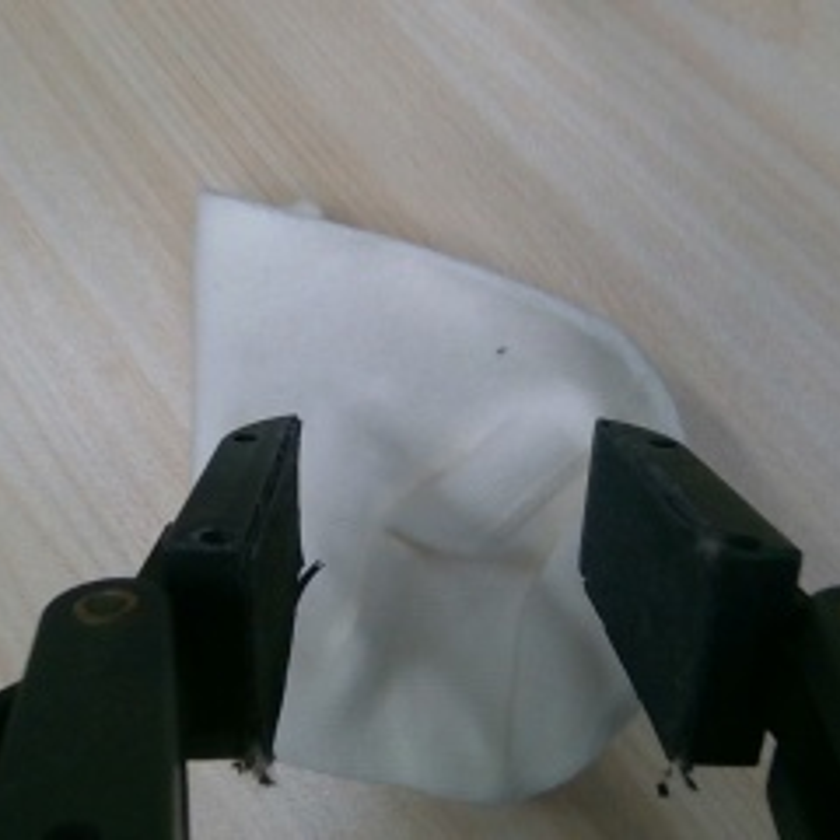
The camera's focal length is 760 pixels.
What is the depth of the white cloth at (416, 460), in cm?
11.5
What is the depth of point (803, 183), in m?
0.134
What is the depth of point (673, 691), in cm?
7.3
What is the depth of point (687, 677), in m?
0.070
